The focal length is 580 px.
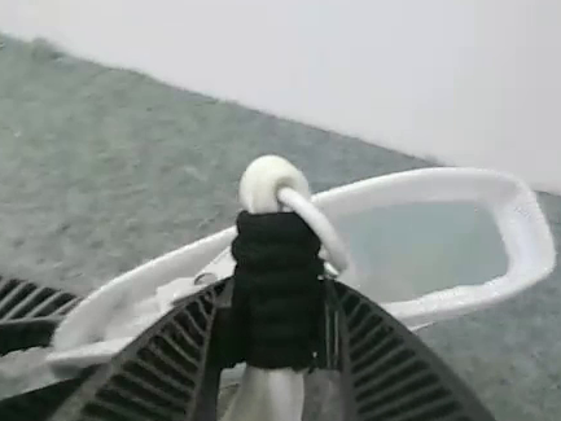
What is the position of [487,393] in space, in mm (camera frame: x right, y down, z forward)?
(111, 98, 315)

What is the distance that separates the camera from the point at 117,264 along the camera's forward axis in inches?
14.44

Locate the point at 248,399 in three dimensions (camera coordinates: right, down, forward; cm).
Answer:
(-0.7, 4.0, 12.9)

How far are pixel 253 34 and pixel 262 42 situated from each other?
0.41 inches

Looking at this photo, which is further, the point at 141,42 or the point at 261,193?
the point at 141,42

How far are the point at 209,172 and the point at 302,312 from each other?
33.3 cm

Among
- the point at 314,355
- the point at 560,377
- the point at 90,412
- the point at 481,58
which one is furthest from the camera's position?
the point at 481,58

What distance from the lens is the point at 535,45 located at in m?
0.422

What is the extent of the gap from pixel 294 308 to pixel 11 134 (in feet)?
1.357

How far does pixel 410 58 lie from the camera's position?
0.470 m

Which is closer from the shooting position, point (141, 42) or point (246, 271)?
point (246, 271)

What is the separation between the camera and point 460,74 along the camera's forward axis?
46.0 cm

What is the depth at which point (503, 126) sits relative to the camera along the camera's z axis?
0.472m

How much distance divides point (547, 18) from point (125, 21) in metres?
0.379

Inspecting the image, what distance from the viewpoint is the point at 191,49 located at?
53.9 centimetres

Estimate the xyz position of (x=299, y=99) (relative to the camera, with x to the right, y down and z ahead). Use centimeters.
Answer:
(1.8, -10.2, 52.9)

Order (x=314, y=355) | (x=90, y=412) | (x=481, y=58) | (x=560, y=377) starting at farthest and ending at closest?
(x=481, y=58) → (x=560, y=377) → (x=314, y=355) → (x=90, y=412)

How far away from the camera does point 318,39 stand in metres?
0.493

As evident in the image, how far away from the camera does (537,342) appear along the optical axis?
1.123 ft

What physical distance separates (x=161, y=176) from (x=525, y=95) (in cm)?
29.0

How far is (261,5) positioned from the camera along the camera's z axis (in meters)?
0.495

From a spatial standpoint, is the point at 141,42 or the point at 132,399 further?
the point at 141,42

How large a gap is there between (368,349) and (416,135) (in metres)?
0.420
